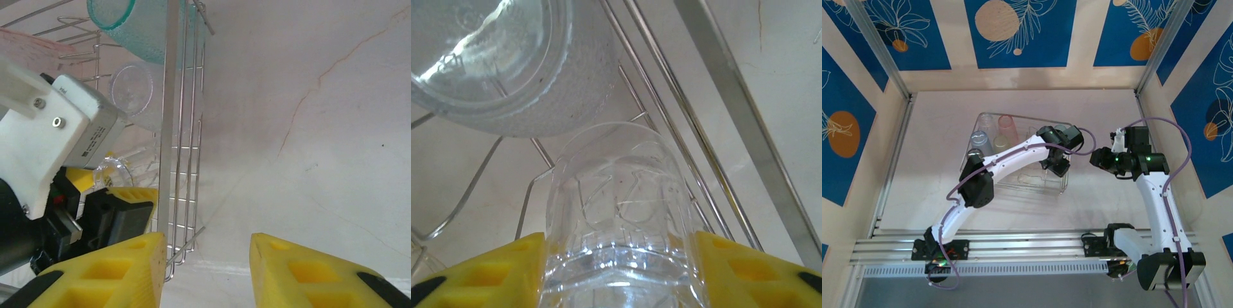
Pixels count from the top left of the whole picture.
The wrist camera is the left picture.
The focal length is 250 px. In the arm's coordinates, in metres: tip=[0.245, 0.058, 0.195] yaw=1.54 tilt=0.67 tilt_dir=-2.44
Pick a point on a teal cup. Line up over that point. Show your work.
Teal cup: at (127, 25)
Spot straight below the gripper: (292, 188)
Offset right in the picture ≈ -0.107 m
Offset up in the picture ≈ 0.139 m
Picture right, in the arm's axes = (cos(yaw), sin(yaw)) = (cos(1.54), sin(1.54)) = (0.031, 1.000)
Picture up, in the arm's axes = (-sin(yaw), cos(yaw)) = (-1.000, 0.031)
Move = offset right · picture right + offset up · picture up = -0.107 · (0.031, 1.000) + 0.139 · (-1.000, 0.031) = (-0.142, -0.103) m
New position = tip + move = (0.245, 0.058) + (-0.142, -0.103) = (0.103, -0.045) m
Length of the move = √((-0.142)² + (-0.103)²) = 0.175 m
Lined up already (within 0.02 m)? 0.175 ≥ 0.02, so no
